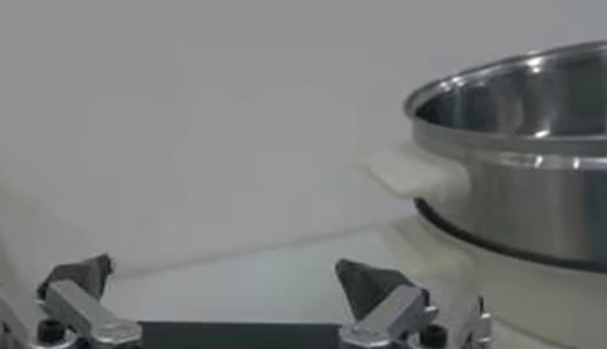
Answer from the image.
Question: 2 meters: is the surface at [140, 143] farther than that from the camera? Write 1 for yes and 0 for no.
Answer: 0

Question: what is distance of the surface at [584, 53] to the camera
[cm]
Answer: 56.0

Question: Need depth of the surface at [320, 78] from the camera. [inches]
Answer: 28.6

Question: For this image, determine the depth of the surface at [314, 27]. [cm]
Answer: 70.9

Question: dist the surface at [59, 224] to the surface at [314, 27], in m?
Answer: 0.419

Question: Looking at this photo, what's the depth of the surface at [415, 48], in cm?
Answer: 73.0

